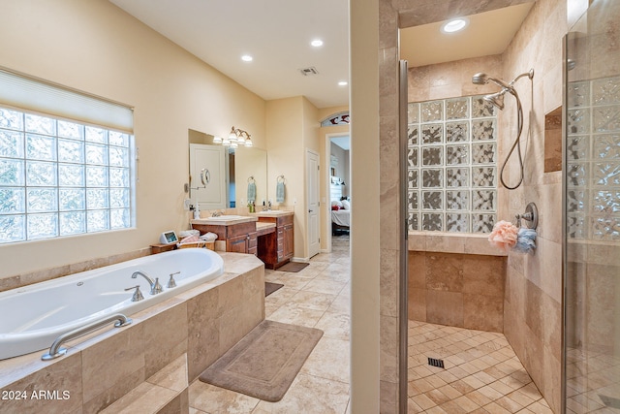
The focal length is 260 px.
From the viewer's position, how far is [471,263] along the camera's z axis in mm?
2363

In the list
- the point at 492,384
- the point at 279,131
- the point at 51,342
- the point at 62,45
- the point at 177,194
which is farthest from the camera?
the point at 279,131

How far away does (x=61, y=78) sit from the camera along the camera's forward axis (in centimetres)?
206

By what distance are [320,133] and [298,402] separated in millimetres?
4836

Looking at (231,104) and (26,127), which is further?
(231,104)

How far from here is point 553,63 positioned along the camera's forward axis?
147 cm

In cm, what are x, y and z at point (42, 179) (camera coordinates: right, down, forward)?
(-206, -21, 204)

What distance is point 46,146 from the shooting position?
81.1 inches

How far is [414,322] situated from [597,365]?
5.10 ft

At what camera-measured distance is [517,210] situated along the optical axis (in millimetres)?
2012

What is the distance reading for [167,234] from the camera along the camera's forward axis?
2.91 m

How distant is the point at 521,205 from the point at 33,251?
357 centimetres

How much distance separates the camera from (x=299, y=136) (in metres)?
4.84

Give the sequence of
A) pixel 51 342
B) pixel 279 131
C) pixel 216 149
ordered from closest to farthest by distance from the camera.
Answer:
1. pixel 51 342
2. pixel 216 149
3. pixel 279 131

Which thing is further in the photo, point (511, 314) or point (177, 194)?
point (177, 194)

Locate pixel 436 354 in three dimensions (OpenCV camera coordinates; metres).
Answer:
(0.99, 1.15, 2.06)

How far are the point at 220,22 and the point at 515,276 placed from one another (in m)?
3.57

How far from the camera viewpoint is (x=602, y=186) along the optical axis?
3.54 ft

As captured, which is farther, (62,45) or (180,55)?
(180,55)

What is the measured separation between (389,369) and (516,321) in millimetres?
1493

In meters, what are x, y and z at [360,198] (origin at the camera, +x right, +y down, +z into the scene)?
(0.23, -0.04, 1.20)

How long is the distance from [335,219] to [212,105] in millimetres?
4733

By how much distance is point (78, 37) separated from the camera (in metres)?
2.16
